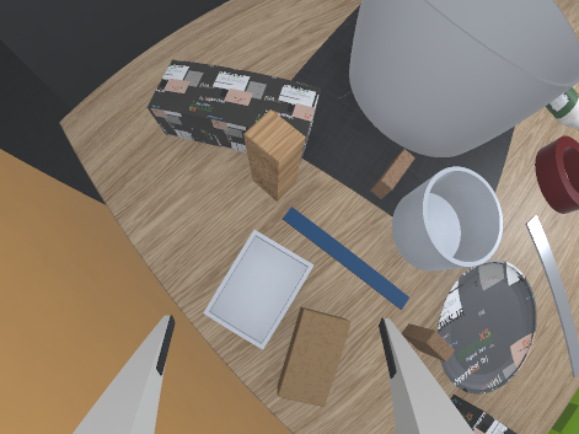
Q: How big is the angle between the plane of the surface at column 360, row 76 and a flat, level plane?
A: 84°
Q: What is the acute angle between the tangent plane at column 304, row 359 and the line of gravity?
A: 90°
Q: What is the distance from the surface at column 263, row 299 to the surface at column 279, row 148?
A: 0.16 meters
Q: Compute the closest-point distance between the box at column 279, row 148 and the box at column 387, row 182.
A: 0.09 meters
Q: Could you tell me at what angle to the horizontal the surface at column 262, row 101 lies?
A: 0°
